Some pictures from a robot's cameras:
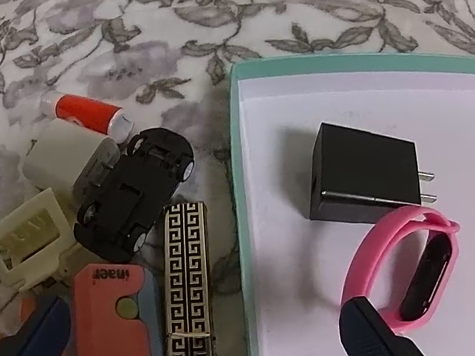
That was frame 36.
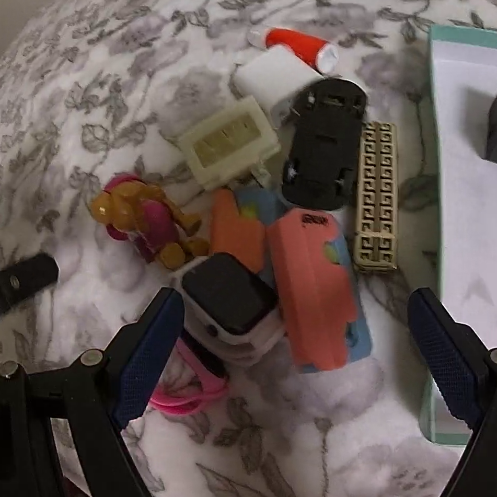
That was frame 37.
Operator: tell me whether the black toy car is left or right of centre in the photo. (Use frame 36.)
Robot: left
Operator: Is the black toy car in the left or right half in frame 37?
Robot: right
